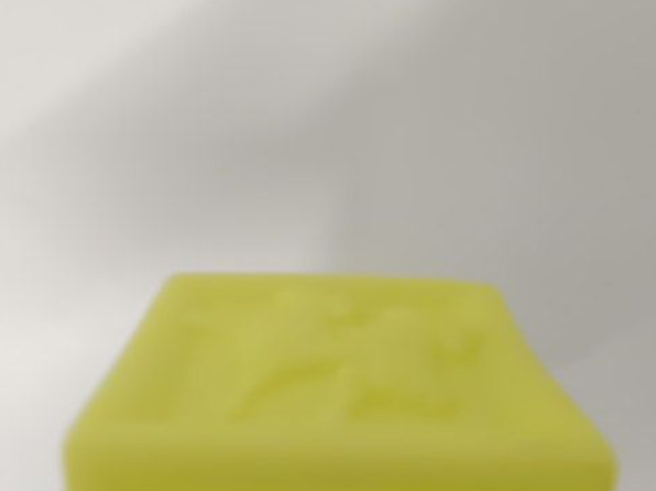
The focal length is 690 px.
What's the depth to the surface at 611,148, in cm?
About 14.9 cm from the camera.
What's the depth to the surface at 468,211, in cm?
About 15.3 cm from the camera.
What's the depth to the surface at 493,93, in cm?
About 14.7 cm from the camera.
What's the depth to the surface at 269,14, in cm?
About 14.4 cm from the camera.
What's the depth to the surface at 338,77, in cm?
About 14.6 cm from the camera.
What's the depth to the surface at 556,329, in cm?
About 16.0 cm from the camera.
